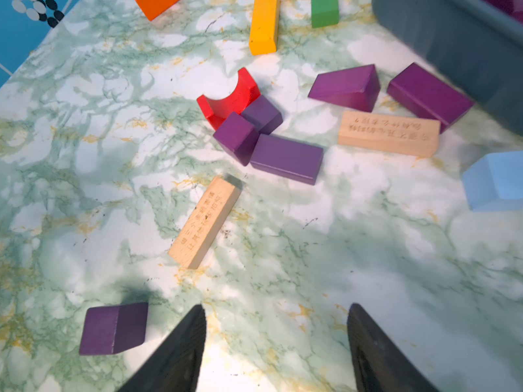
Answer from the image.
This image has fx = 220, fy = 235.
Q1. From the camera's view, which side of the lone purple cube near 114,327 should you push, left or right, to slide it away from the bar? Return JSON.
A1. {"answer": "right"}

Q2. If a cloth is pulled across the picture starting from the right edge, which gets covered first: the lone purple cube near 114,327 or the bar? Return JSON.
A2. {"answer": "the bar"}

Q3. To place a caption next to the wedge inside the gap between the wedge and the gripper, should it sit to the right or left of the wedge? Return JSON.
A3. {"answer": "left"}

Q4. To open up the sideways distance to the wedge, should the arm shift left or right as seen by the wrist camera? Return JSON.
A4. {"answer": "left"}

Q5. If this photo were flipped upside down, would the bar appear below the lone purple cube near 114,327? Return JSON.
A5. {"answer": "yes"}

